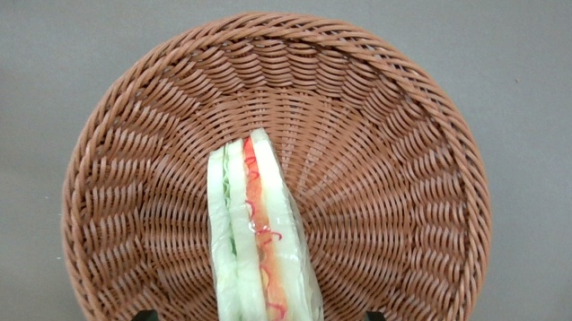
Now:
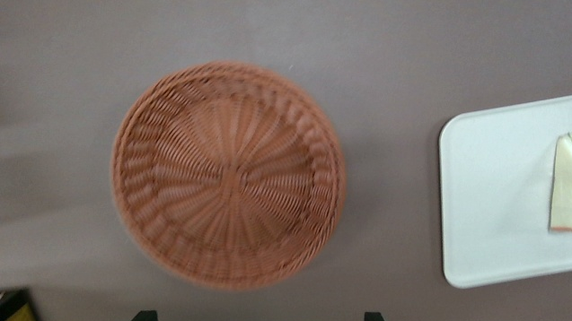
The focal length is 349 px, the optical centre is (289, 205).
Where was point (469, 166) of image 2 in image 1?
out of view
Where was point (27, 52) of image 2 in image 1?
out of view
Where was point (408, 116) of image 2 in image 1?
out of view
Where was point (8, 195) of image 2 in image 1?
out of view
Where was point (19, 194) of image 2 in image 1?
out of view
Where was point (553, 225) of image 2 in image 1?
out of view
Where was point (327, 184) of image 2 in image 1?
[435, 301]
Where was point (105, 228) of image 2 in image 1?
[36, 226]
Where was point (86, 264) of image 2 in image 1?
out of view
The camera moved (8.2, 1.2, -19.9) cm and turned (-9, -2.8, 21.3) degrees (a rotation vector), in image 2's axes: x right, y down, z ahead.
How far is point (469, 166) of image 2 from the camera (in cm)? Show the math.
Match in image 1: out of view, so can't triangulate
Depth ≈ 49.2 cm
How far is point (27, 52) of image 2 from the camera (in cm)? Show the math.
Match in image 1: out of view, so can't triangulate
Depth ≈ 43.5 cm
